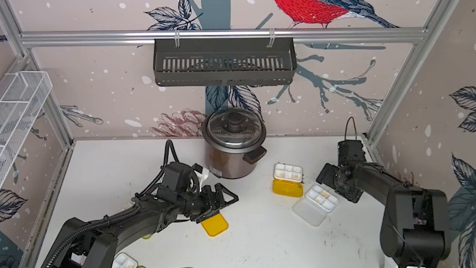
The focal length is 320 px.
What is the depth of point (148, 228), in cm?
64.4
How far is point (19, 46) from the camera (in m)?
0.951
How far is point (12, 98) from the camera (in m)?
0.896
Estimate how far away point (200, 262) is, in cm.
92.0
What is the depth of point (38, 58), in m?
1.017
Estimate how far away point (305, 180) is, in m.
1.107
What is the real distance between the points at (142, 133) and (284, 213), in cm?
62.3
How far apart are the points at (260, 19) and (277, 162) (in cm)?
48.2
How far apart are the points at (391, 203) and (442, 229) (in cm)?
9.0
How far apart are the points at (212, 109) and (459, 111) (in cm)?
72.7
